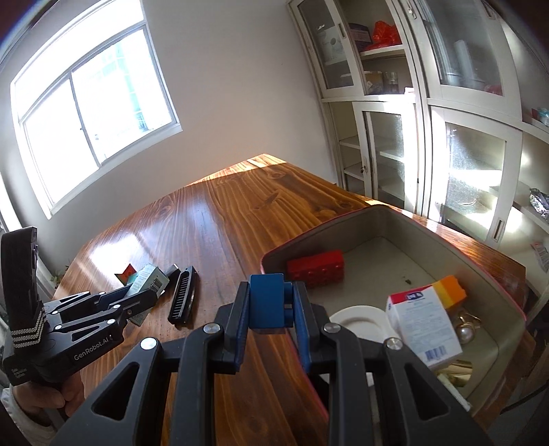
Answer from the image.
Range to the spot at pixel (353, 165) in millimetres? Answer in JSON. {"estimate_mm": 1541}
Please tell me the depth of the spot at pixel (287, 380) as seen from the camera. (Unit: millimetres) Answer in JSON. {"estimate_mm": 163}
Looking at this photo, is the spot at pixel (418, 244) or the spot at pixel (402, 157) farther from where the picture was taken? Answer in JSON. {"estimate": "spot at pixel (402, 157)"}
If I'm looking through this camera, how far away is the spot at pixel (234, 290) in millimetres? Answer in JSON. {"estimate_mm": 278}
